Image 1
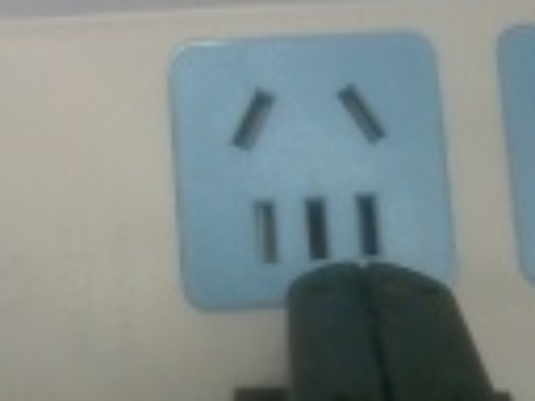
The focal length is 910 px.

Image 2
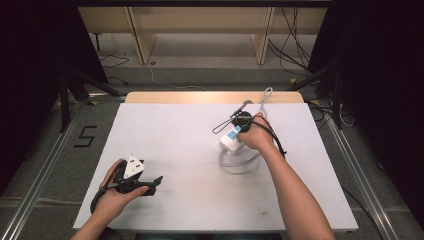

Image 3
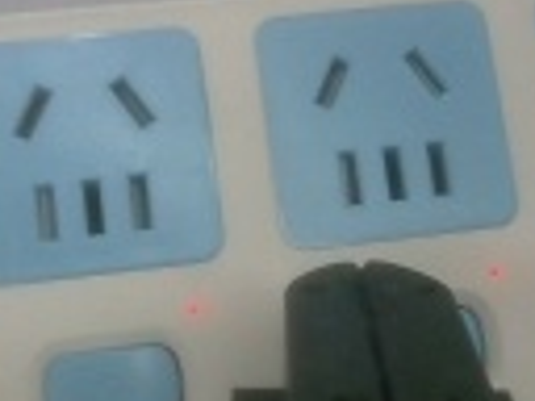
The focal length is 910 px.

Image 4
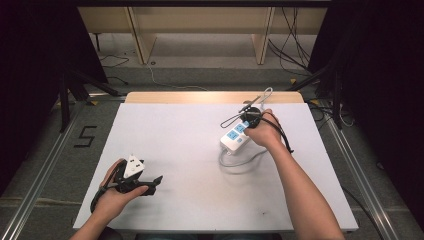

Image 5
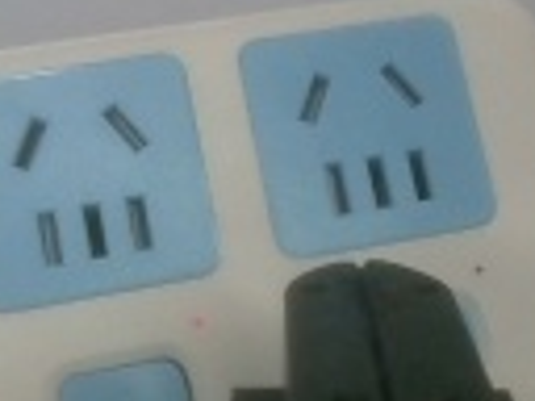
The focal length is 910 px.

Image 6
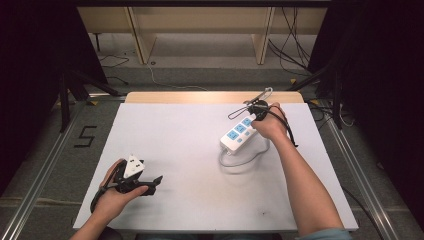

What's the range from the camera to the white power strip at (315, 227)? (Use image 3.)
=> 5.0 inches
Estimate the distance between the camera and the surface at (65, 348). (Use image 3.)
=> 4.7 inches
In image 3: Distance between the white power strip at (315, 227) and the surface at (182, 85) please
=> 1.1 inches
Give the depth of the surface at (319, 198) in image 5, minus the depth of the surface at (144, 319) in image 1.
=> 1.0 inches
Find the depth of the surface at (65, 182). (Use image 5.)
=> 5.2 inches
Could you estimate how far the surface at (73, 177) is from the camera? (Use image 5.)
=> 5.2 inches
